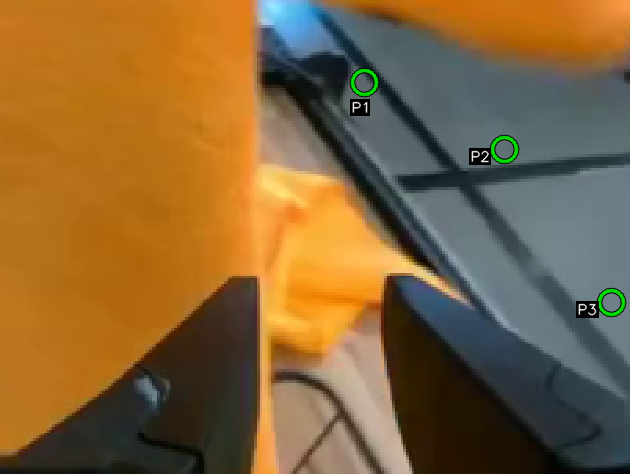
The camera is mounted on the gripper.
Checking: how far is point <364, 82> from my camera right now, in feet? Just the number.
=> 7.7
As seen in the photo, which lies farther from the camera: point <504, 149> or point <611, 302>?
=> point <504, 149>
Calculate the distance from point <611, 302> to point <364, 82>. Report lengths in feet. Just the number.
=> 3.3
